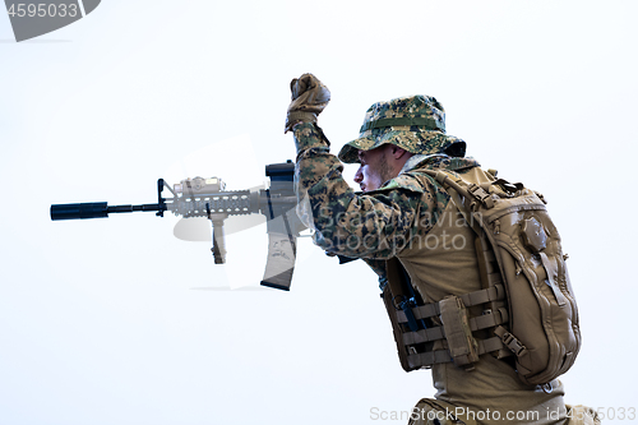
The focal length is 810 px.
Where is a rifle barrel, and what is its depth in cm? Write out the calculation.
Pixel: (96, 209)
Edges: (50, 212), (165, 207)
Size in pixels = sqrt((165 - 50)**2 + (212 - 207)**2) = 115 px
Actual size ~ 34.0 cm
Depth = focal length * actual size / size in pixels = 810 * 34.0 / 115 = 239.5 cm
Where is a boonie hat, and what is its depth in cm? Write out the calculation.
Pixel: (403, 128)
Edges: (341, 148), (444, 124)
Size in pixels = sqrt((444 - 341)**2 + (148 - 124)**2) = 106 px
Actual size ~ 26.6 cm
Depth = focal length * actual size / size in pixels = 810 * 26.6 / 106 = 203.3 cm
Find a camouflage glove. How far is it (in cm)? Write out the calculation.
Pixel: (306, 100)
Edges: (287, 132), (315, 77)
Size in pixels = sqrt((315 - 287)**2 + (132 - 77)**2) = 62 px
Actual size ~ 13.0 cm
Depth = focal length * actual size / size in pixels = 810 * 13.0 / 62 = 169.8 cm
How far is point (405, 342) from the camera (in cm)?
195.5
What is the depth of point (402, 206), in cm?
172.9
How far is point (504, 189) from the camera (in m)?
1.896
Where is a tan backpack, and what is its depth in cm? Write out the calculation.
Pixel: (507, 287)
Edges: (468, 366), (514, 185)
Size in pixels = sqrt((514 - 468)**2 + (366 - 185)**2) = 187 px
Actual size ~ 42.0 cm
Depth = focal length * actual size / size in pixels = 810 * 42.0 / 187 = 181.9 cm
